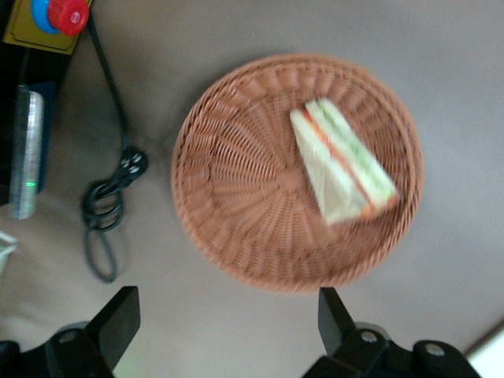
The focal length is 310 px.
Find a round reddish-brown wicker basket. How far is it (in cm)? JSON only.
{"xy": [246, 204], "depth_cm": 41.4}
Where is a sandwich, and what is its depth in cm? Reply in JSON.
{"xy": [352, 185], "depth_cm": 28.8}
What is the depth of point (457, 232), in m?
0.422
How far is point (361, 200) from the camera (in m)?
0.280
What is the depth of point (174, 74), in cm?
38.1
